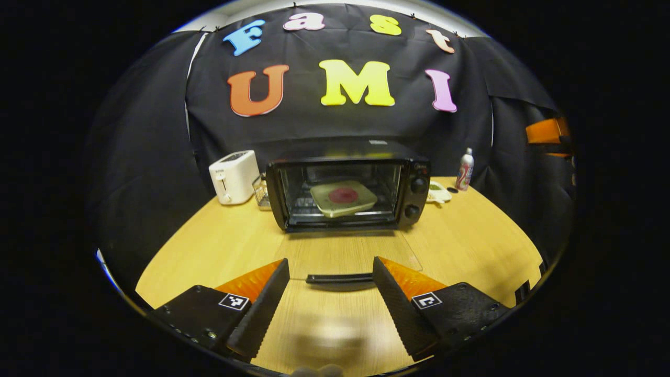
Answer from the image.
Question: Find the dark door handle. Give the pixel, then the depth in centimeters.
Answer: (340,278), 22.7 cm

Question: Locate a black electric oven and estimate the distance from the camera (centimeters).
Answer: (348,186), 43.7 cm

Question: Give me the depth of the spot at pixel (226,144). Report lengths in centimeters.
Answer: ~63.3 cm

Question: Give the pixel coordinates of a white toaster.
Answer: (233,176)

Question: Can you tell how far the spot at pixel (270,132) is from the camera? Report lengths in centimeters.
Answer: ~62.7 cm

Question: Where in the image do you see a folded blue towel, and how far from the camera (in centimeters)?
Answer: I'd need a view that shows the folded blue towel, and this one doesn't.

